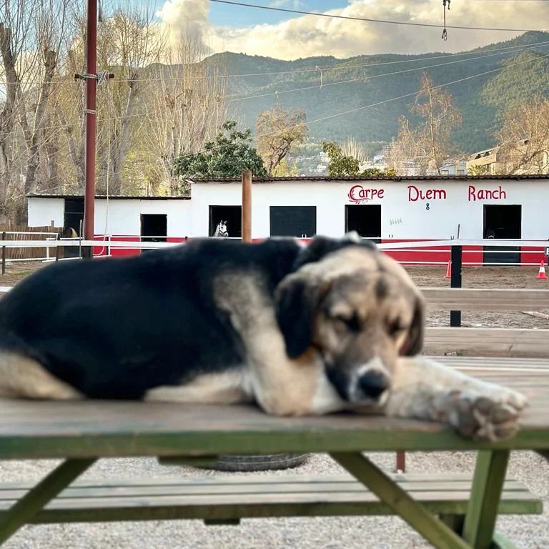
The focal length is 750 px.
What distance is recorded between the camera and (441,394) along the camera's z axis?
81.7 inches

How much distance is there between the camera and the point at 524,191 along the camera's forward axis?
2534 centimetres

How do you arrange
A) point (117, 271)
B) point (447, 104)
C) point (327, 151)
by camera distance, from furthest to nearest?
1. point (447, 104)
2. point (327, 151)
3. point (117, 271)

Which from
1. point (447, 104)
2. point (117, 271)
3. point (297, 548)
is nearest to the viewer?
point (117, 271)

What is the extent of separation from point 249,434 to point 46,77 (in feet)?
127

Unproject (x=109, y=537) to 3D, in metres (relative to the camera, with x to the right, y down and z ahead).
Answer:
(-0.89, 1.41, 4.02)

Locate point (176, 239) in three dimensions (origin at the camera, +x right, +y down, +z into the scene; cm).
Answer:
(-355, -129, 2734)

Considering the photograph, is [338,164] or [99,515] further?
[338,164]

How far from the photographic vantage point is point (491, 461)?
8.72 feet

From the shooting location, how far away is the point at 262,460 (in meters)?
5.07

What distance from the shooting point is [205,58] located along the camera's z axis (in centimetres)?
5444

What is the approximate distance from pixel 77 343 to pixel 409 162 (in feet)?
244

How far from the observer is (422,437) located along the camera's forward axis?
6.67 ft

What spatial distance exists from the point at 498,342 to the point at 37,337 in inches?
182

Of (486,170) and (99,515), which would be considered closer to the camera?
(99,515)

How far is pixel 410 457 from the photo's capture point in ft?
17.7

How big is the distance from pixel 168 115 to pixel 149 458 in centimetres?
4843

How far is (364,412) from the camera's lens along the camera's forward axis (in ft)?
7.23

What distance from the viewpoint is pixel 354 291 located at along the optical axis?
2.07 metres

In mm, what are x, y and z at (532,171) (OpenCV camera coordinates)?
(18703, -7497, 54500)

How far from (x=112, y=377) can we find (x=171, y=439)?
1.54ft

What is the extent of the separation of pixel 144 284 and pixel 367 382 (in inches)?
30.7
